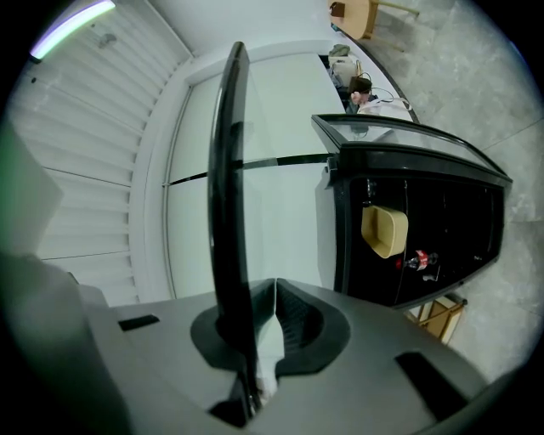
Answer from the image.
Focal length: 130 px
1. does the spot at pixel (154, 222) sit further than 54 centimeters away from the lens
yes
2. does the spot at pixel (157, 200) sit further than 200 centimeters away from the lens
no
3. does the spot at pixel (184, 178) sit further than 300 centimeters away from the lens
no
